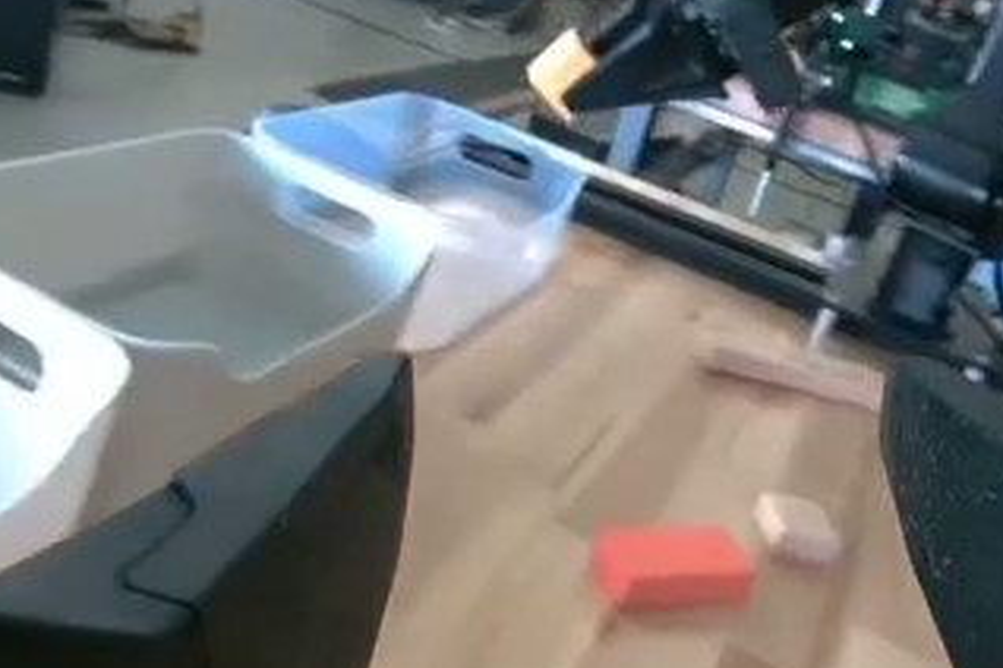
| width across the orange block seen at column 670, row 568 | 31mm |
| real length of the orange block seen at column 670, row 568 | 63mm |
